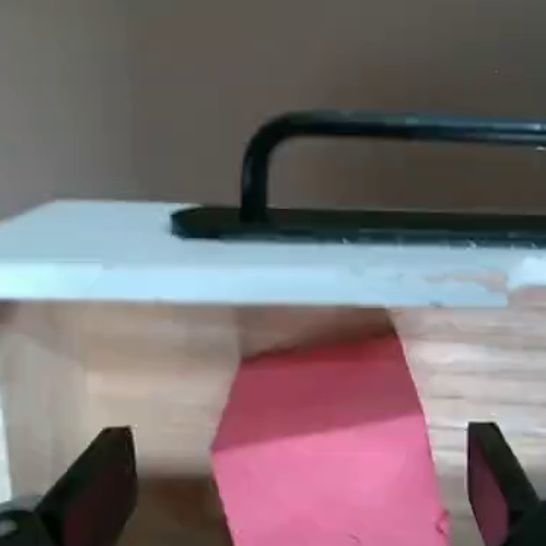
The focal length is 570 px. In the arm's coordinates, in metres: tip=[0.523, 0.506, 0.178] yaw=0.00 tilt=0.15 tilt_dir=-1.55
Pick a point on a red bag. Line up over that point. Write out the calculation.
Red bag: at (320, 460)
Going straight down, the gripper lands at: (306, 426)
Error right in the image ≈ 0.004 m
Error up in the image ≈ 0.000 m
Image right, in the arm's axes = (cos(yaw), sin(yaw)) = (cos(0.00), sin(0.00)) = (1.000, 0.000)
Image up, in the arm's axes = (-sin(yaw), cos(yaw)) = (0.000, 1.000)
Move = error right × image right + error up × image up = 0.004 × (1.000, 0.000) + 0.000 × (0.000, 1.000) = (0.004, 0.000) m
New position = tip + move = (0.523, 0.506) + (0.004, 0.000) = (0.527, 0.506) m
Distance to move = √(0.004² + 0.000²) = 0.004 m
Lined up before moving (within 0.02 m)? 0.004 < 0.02, so yes
